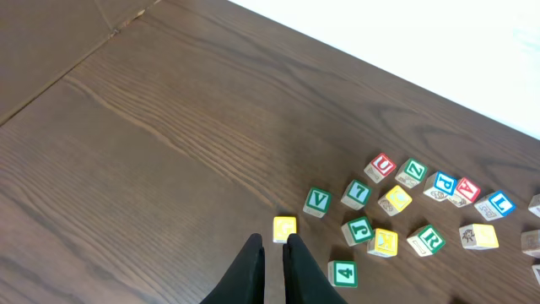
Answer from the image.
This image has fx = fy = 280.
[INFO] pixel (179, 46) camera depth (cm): 55
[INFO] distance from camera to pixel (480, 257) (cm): 39
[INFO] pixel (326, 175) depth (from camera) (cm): 44
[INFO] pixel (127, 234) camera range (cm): 38
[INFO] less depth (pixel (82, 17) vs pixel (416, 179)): pixel (416, 179)
